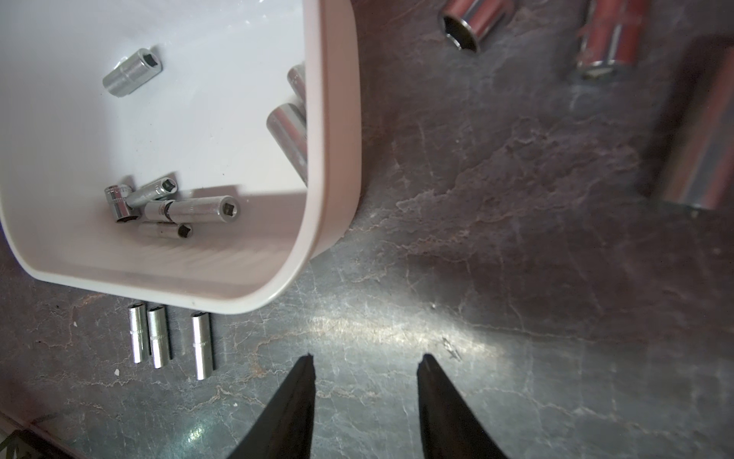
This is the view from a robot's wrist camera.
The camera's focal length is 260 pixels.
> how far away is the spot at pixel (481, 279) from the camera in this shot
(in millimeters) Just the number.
126
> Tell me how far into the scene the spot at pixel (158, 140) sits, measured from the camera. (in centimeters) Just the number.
20
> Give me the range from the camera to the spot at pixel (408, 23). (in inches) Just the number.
5
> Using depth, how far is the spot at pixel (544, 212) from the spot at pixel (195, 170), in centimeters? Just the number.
22
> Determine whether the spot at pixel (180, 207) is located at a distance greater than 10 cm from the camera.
Yes
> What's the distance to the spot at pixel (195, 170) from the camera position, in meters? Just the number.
0.19
